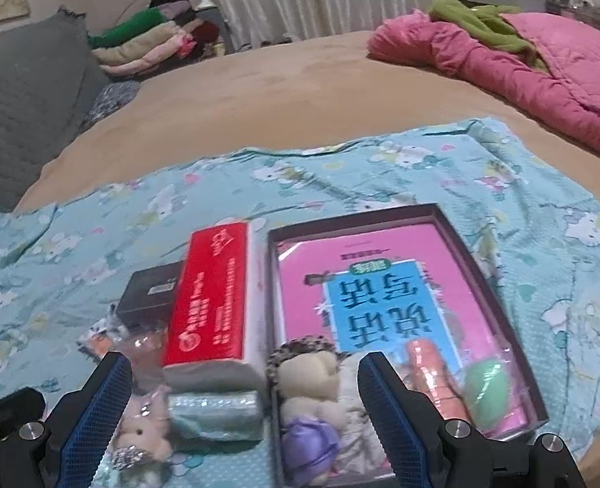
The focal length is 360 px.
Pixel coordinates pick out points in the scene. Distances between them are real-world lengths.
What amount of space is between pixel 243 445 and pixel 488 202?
43.5cm

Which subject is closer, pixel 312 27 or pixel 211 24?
pixel 211 24

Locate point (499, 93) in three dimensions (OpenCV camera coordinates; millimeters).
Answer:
(525, -386, 754)

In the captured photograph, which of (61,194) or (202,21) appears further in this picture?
(202,21)

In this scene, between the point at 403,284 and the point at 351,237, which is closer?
the point at 403,284

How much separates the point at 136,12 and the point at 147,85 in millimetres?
1192

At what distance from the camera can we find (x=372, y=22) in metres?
2.556

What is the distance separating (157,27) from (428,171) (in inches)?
69.44

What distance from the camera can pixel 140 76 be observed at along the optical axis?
167.3 cm

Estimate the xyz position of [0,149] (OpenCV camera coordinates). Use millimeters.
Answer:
(-900, -312, 775)

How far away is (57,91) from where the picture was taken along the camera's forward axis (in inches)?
44.41

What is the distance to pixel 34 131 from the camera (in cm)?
94.9

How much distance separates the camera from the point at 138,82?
5.109 ft

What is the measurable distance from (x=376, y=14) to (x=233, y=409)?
314.0 centimetres

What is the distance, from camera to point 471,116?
2.289ft

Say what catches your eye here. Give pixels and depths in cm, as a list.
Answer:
- purple dress (310, 449): 21.3 cm
- dark shallow cardboard box (399, 211): 44.6 cm

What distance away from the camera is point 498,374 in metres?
0.244

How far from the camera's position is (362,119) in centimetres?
74.8
